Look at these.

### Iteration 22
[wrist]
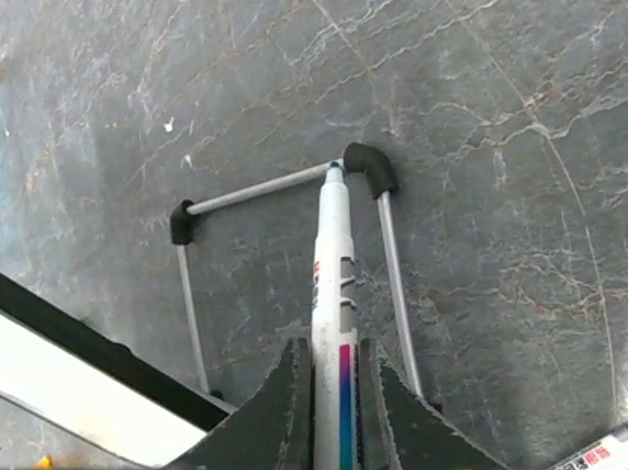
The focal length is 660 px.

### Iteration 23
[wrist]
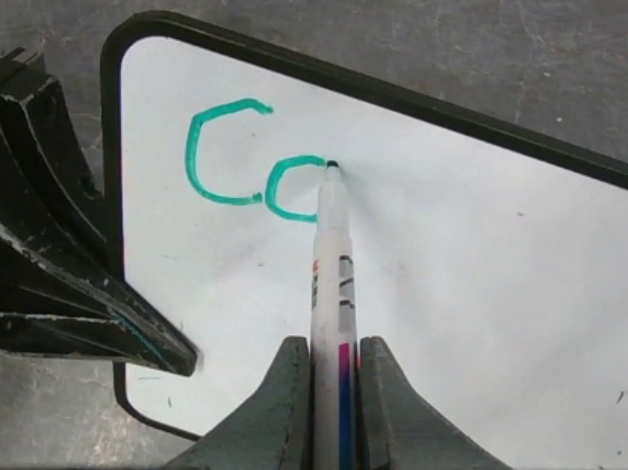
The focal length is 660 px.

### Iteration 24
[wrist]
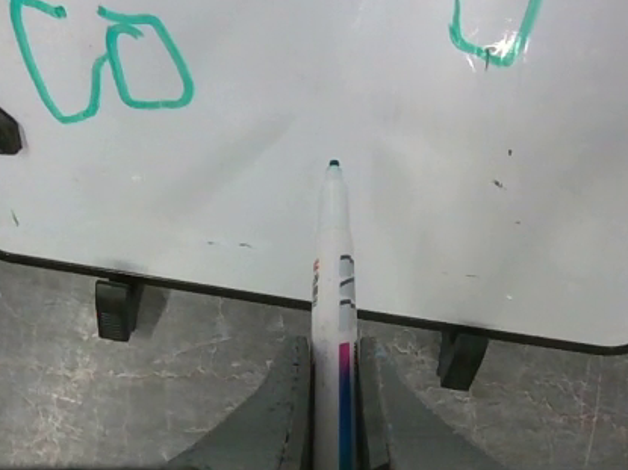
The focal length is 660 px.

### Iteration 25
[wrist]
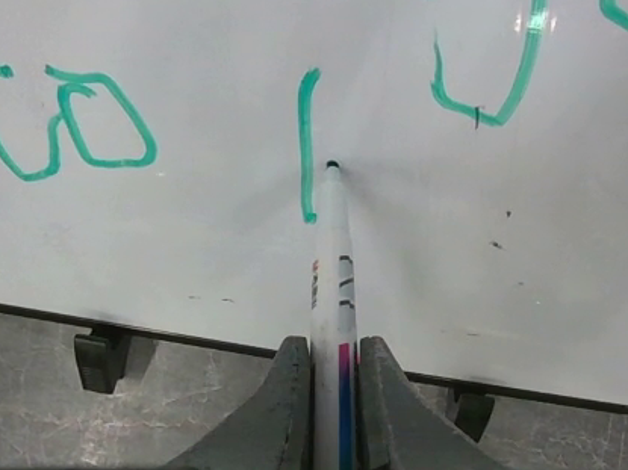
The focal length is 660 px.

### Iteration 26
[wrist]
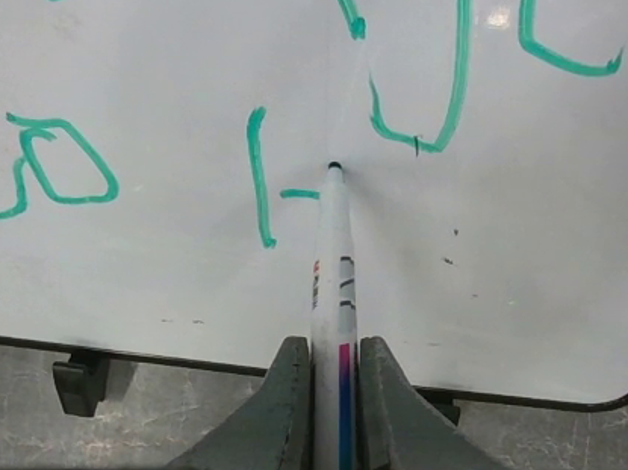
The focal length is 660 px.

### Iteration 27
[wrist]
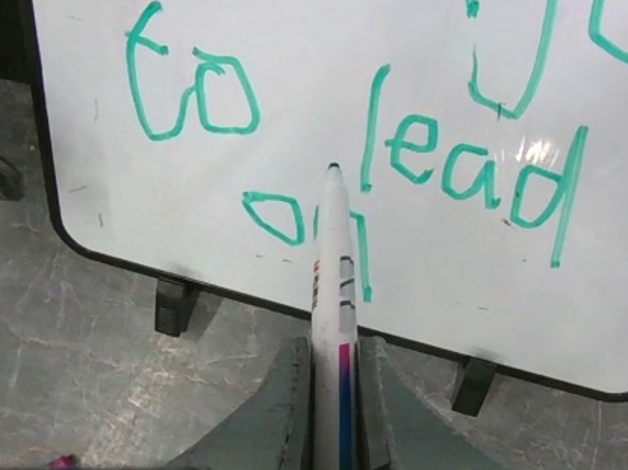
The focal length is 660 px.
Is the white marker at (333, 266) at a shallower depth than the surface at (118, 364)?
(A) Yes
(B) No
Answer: A
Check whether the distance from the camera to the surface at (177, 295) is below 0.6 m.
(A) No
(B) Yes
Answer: B
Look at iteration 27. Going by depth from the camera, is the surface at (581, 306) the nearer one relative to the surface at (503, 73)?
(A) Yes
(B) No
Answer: B
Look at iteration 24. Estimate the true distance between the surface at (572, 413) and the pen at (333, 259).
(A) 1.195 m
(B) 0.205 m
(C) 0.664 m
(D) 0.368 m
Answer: B
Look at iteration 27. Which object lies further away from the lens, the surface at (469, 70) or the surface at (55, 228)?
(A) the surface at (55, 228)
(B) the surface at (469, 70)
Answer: A
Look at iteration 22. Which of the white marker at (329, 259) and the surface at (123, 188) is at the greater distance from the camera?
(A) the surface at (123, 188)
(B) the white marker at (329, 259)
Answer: A
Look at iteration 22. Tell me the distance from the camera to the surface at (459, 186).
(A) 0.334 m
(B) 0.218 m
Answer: B
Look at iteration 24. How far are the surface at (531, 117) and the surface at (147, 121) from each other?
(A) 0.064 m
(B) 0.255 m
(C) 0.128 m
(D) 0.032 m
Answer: C
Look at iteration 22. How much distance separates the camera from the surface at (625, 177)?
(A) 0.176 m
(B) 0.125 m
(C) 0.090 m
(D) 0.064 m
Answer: A
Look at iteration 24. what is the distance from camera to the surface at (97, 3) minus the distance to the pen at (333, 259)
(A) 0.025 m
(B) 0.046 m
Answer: B
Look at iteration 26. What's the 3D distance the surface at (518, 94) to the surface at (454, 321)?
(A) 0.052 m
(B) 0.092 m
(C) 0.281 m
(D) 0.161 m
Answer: B
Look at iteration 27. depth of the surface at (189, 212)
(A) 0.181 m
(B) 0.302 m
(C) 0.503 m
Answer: B
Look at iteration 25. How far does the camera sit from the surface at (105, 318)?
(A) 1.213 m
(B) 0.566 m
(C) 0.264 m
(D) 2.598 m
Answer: C
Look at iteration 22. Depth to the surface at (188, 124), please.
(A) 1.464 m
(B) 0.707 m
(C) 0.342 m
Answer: C
